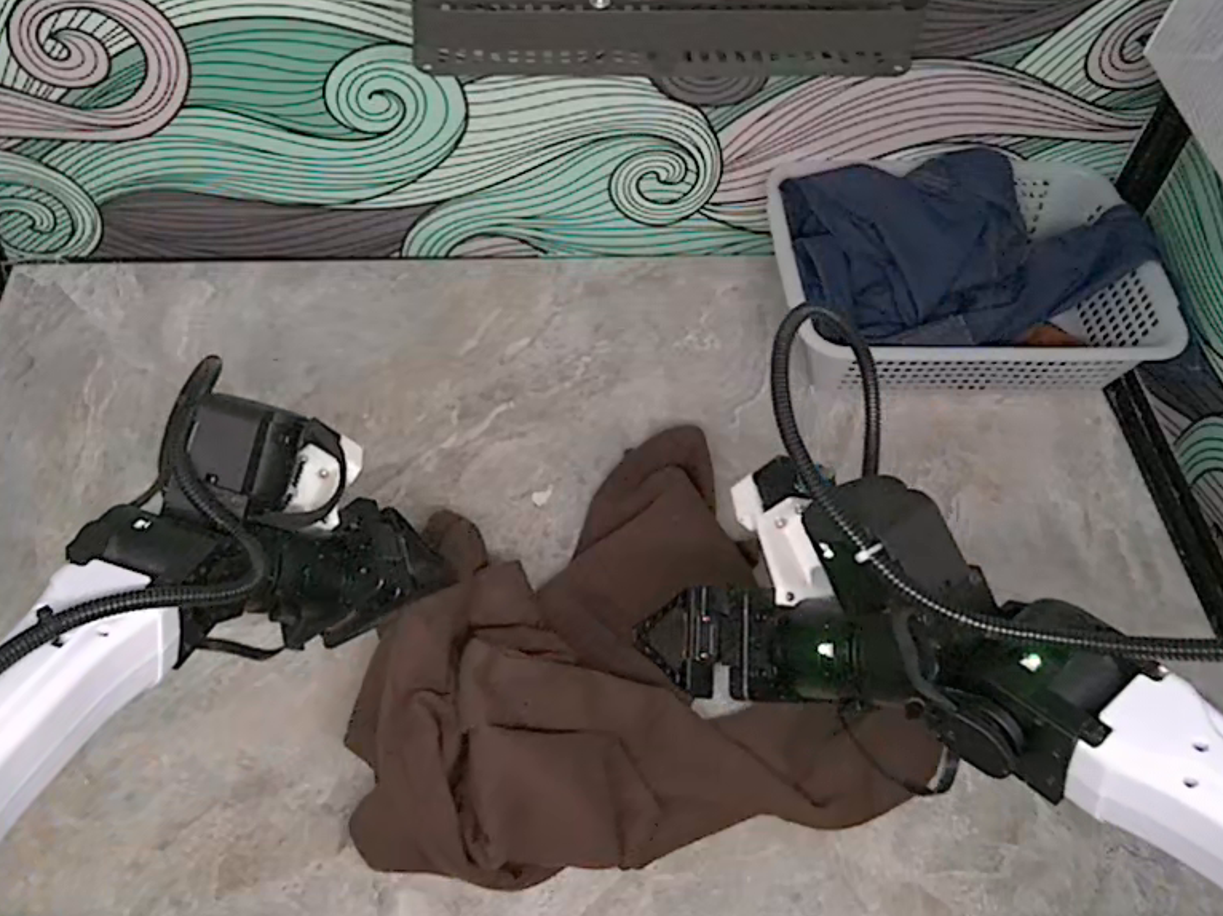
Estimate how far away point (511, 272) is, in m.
1.26
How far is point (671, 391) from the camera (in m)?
1.14
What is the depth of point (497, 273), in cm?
125.9
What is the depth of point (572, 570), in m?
0.99
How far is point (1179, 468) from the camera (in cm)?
114.3
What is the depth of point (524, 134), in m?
1.17
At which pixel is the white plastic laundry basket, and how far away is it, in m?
(917, 270), 1.138 m
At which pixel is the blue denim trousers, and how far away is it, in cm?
(941, 249), 114.9 cm
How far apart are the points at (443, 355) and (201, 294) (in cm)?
26.8
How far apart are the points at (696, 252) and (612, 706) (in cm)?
57.9
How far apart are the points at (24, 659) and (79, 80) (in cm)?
75.0
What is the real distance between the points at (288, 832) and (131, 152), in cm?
67.3
